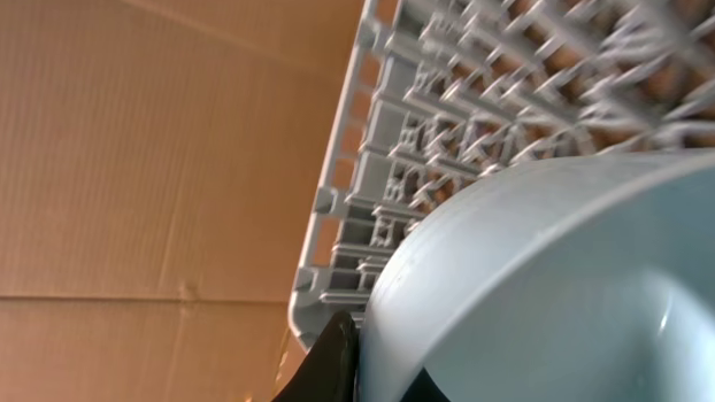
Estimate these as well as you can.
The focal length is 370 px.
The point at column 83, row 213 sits 18.3 in from the camera.
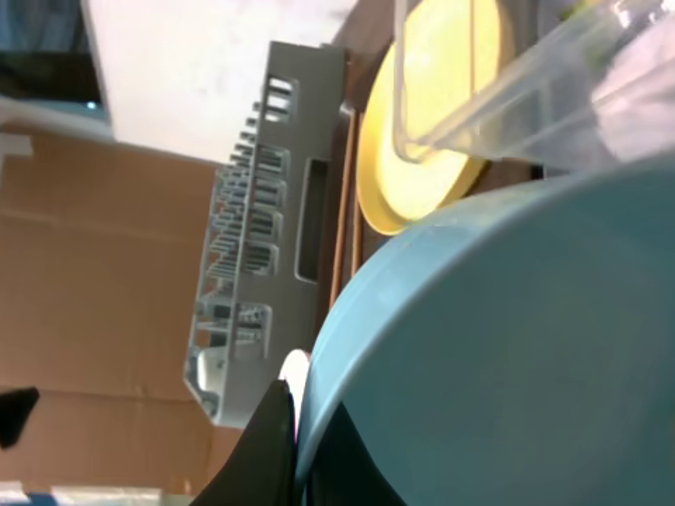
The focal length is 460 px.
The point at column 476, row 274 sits 4.0 in from the camera.
